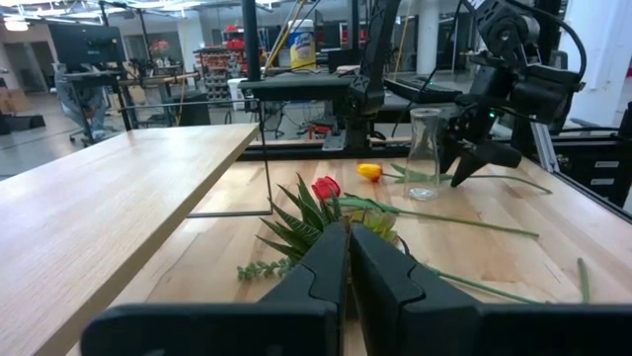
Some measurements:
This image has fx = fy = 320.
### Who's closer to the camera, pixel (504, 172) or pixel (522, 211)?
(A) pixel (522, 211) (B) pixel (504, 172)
(A) pixel (522, 211)

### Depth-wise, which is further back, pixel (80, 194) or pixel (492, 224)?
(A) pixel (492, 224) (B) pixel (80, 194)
(A) pixel (492, 224)

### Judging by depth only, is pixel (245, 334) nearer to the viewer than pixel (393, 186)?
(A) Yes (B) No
(A) Yes

